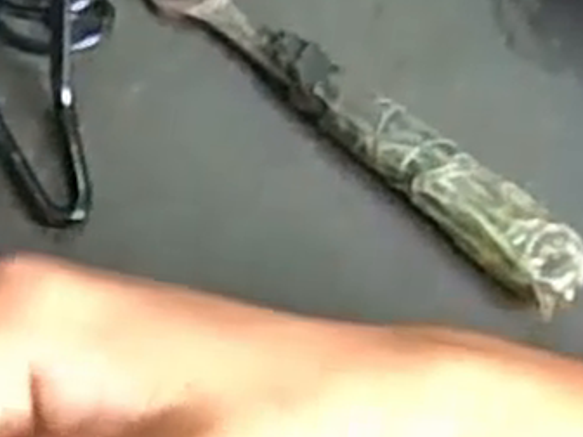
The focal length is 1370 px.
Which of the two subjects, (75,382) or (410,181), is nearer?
(75,382)

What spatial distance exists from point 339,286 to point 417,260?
0.026 meters

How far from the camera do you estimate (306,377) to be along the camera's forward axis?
0.263 metres

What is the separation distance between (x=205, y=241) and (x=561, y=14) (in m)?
0.143

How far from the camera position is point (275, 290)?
40.2 cm

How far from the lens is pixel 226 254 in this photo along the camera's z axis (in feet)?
1.340

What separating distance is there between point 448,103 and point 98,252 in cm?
12.1

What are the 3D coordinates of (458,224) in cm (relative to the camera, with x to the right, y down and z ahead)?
(4.9, 0.2, 40.7)

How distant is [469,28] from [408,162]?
0.064 meters

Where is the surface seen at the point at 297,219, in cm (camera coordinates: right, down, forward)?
(0.2, 0.0, 41.3)

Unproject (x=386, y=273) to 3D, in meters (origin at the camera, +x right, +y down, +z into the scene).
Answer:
(0.028, 0.016, 0.405)

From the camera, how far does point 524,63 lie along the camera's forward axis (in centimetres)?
44.5

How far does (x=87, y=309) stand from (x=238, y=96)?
0.619ft

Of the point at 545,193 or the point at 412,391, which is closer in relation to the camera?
the point at 412,391

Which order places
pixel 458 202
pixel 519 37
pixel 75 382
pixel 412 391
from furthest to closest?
pixel 519 37 → pixel 458 202 → pixel 412 391 → pixel 75 382

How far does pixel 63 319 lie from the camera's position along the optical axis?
0.827 ft

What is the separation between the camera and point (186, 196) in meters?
0.419

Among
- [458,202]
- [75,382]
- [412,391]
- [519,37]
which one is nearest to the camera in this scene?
[75,382]

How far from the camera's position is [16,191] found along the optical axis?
412 mm

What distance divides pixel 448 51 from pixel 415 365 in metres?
0.189

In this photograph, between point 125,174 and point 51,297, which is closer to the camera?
point 51,297

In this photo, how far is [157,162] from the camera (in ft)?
1.392

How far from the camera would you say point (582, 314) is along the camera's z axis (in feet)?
1.310
